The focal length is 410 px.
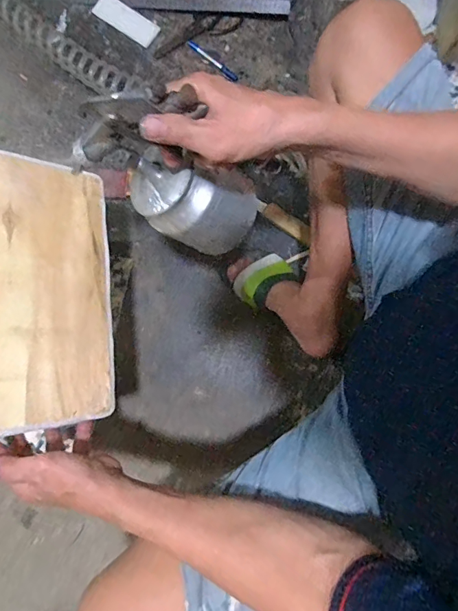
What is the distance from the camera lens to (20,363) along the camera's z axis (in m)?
0.43

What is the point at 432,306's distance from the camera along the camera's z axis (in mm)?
473

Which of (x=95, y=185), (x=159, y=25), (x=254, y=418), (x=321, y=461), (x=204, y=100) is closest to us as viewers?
(x=204, y=100)

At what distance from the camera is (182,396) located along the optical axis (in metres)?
0.73

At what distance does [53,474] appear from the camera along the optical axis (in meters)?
0.40

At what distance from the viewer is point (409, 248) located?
49.3cm

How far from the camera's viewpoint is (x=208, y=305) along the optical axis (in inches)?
29.54

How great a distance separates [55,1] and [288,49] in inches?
20.25

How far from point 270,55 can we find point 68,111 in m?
0.43

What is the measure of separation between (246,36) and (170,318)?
0.61 metres

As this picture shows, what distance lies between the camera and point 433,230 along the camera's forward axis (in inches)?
18.76

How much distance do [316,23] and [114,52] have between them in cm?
43.0

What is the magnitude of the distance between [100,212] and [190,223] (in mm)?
170

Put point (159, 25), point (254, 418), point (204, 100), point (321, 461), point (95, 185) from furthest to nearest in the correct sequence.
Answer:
point (159, 25), point (254, 418), point (95, 185), point (321, 461), point (204, 100)

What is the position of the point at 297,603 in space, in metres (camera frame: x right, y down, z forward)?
(0.052, 0.227, 0.337)

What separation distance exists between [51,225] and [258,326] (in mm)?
404

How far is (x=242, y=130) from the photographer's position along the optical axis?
1.015ft

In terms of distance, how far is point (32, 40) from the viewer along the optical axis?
31.60 inches

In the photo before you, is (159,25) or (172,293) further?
(159,25)

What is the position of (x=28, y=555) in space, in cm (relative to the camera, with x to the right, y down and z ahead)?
(-31.9, 39.5, 67.9)

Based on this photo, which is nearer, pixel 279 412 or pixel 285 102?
pixel 285 102

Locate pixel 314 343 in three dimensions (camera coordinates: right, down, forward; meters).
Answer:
(0.134, 0.058, 0.663)
